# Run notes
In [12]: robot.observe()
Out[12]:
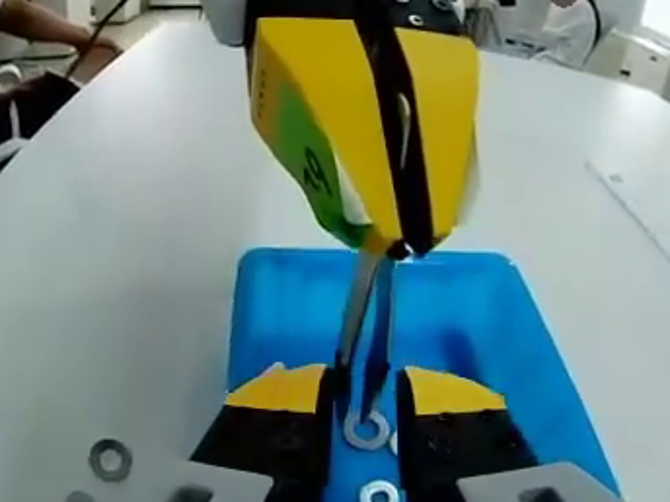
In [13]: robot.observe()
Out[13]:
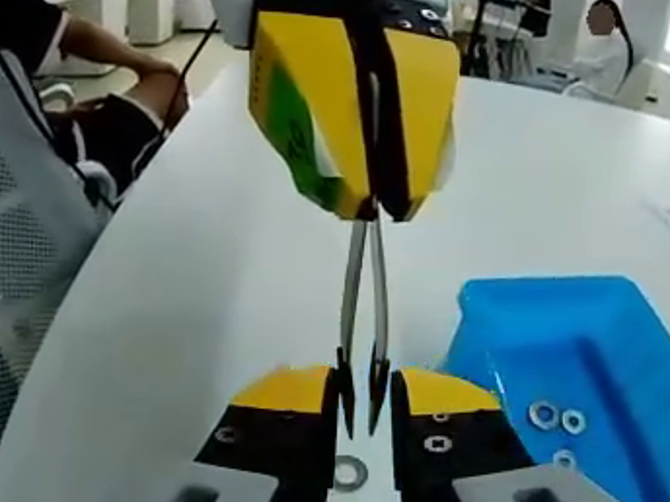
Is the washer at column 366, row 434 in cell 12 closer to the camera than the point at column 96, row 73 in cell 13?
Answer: yep
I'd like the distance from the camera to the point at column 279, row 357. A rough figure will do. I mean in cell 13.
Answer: 23 centimetres
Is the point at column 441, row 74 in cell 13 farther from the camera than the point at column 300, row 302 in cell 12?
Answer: nope
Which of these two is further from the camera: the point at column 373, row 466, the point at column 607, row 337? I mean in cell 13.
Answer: the point at column 607, row 337
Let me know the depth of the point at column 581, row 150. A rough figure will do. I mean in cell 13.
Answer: 52 centimetres
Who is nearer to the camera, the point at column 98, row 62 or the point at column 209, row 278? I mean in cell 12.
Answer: the point at column 209, row 278
